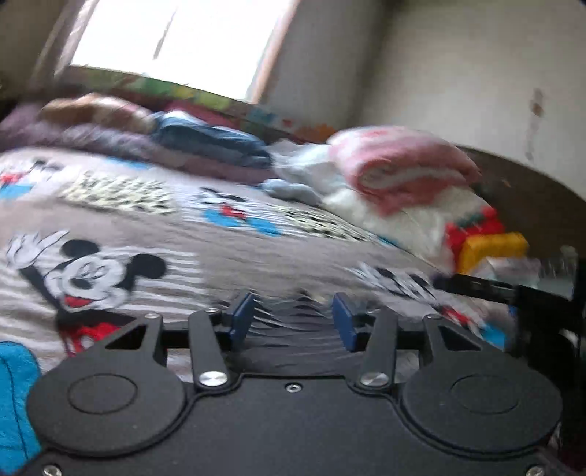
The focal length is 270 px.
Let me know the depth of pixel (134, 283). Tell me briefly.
Pixel (134, 283) has a depth from the camera of 10.7 in.
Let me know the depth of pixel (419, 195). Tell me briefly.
Pixel (419, 195) has a depth from the camera of 37.7 in.
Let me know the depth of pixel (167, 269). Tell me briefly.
Pixel (167, 269) has a depth from the camera of 12.9 in.
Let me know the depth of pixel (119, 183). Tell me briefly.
Pixel (119, 183) has a depth from the camera of 23.9 in.
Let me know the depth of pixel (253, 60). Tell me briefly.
Pixel (253, 60) has a depth from the camera of 61.0 in.
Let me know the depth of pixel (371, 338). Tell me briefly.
Pixel (371, 338) has a depth from the camera of 3.2 in.
